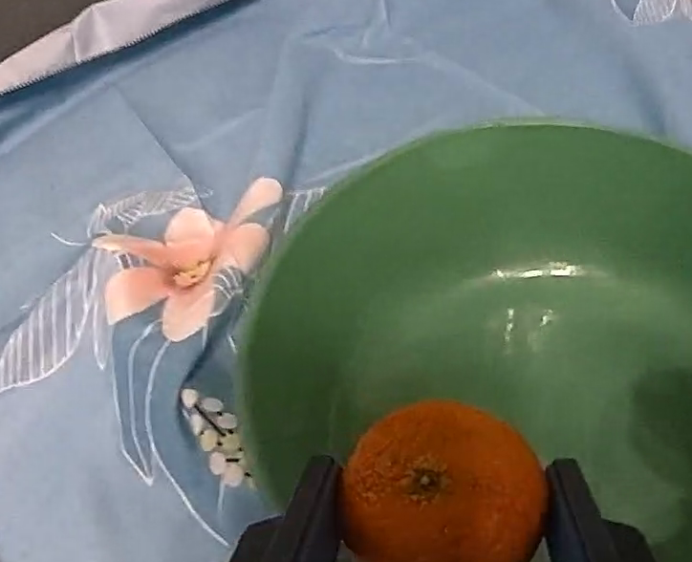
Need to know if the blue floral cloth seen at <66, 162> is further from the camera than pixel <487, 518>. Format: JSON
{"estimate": true}
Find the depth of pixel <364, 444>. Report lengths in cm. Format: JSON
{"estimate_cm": 10.8}
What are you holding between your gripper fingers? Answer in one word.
Orange
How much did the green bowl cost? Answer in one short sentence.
I can't tell the bowl's price from a photo.
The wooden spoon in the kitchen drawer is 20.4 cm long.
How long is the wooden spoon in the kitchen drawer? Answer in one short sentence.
The wooden spoon is 20.4 cm long.
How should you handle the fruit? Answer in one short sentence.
Grip it gently but firmly so that it doesn't get bruised or slip.
